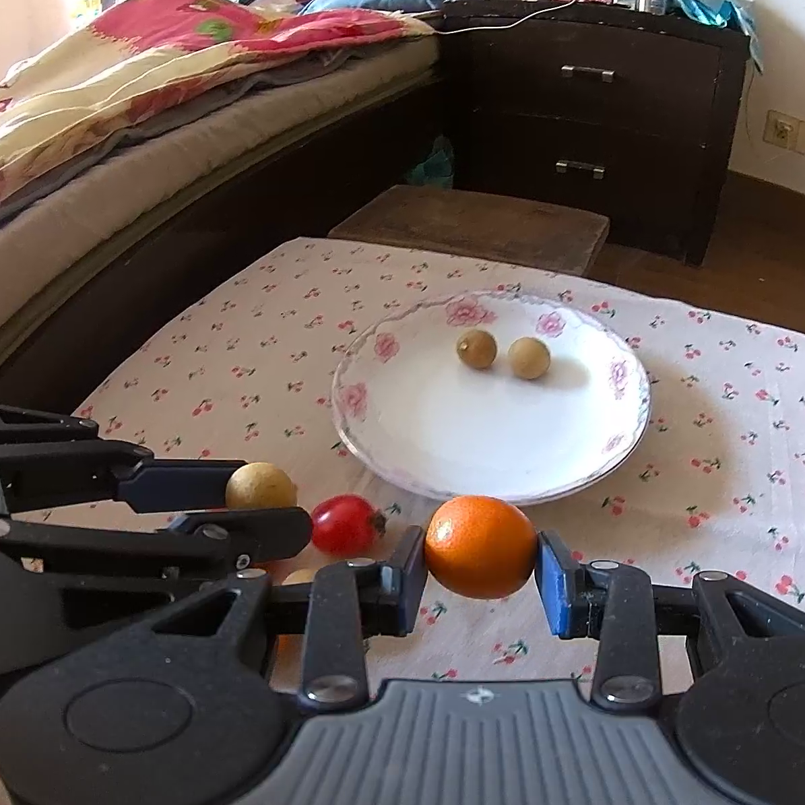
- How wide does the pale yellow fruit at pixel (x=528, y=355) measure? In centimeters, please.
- Approximately 2.7 centimeters.
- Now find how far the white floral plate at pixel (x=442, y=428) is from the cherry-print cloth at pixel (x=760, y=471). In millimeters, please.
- About 199 millimeters, straight-line.
